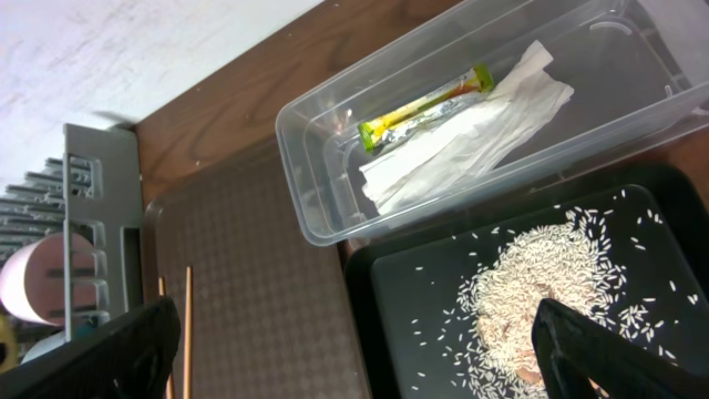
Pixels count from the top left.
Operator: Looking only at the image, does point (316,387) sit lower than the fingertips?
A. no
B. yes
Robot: B. yes
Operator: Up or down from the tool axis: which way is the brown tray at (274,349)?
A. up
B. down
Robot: B. down
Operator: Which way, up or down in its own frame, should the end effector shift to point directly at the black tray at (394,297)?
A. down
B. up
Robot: A. down
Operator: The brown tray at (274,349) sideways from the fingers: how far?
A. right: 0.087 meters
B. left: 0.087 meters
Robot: B. left: 0.087 meters
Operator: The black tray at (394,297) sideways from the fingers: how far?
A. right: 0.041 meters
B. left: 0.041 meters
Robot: A. right: 0.041 meters
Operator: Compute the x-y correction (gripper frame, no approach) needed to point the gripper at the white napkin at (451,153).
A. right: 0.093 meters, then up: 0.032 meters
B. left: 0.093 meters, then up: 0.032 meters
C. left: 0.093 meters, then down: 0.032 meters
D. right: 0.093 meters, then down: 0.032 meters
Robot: D. right: 0.093 meters, then down: 0.032 meters
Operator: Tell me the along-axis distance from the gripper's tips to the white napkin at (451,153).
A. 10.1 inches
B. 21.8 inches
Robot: A. 10.1 inches
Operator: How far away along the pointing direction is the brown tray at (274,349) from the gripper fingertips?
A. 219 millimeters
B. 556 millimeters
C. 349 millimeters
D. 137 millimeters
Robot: A. 219 millimeters
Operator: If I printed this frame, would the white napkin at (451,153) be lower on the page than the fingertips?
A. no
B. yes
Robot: A. no
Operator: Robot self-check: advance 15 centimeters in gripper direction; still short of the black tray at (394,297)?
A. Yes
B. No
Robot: A. Yes
